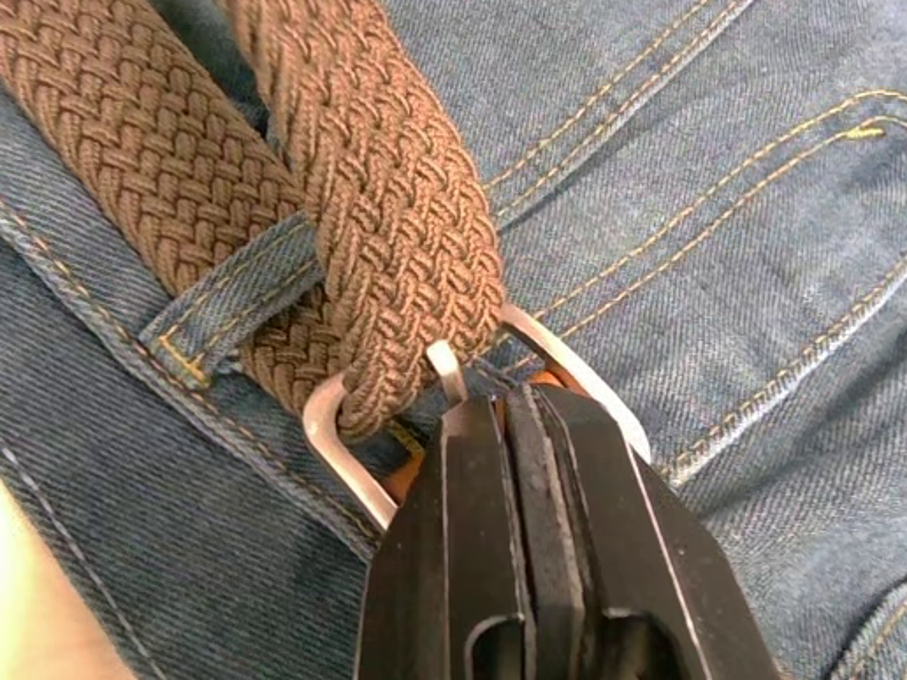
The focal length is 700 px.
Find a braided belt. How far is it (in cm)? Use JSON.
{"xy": [136, 118], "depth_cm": 11.0}
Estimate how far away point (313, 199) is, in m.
0.09
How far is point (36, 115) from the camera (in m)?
0.11
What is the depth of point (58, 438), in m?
0.11
